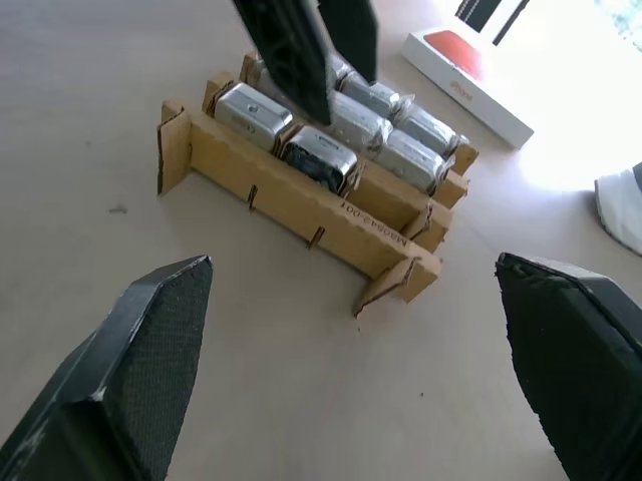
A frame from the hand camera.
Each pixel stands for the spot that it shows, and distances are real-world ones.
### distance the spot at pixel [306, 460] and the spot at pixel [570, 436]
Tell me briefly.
Roughly 5.3 inches.

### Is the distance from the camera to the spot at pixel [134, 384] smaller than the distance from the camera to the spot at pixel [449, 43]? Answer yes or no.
yes

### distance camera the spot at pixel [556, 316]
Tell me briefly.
I'd estimate 2.9 inches.

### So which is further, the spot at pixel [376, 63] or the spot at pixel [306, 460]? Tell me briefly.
My answer is the spot at pixel [376, 63].

